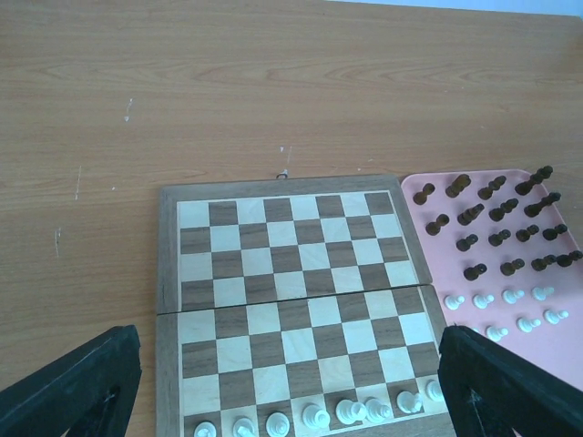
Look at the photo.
**Test item: indicate whether the board near (258,360) is located left or right of the gripper.**
Left

**What lateral and vertical jog brings the TCP onto the line toward the white pawn near (379,411), in centimeters?**
7.6 cm right / 20.1 cm down

**How far the fingers are from the pink tray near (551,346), in centimeters?**
43.6 cm

**Measured only along the gripper's pointing direction, how far away from the fingertips is the white pawn near (379,411), in centimeters?**
13.2 cm

**How much higher or lower than the tool line is the board near (258,360), as seen by the wrist camera, in centimeters?**
18.2 cm down

